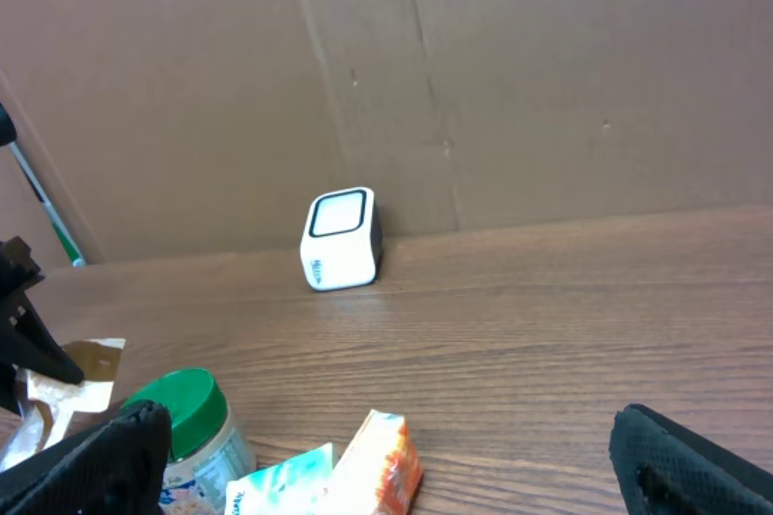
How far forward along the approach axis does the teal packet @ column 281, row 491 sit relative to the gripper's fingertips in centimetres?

About 12.3 cm along the axis.

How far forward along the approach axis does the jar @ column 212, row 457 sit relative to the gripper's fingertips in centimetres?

About 13.3 cm along the axis.

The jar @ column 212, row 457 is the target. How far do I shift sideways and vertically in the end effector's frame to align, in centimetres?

Move 11.2 cm left and 15.8 cm down.

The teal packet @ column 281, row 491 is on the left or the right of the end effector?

I'm going with left.

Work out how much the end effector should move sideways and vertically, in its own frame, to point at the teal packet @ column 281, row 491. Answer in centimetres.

Move 6.9 cm left and 17.5 cm down.

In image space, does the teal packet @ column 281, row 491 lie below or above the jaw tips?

The teal packet @ column 281, row 491 appears below the jaw tips in the 2D image.

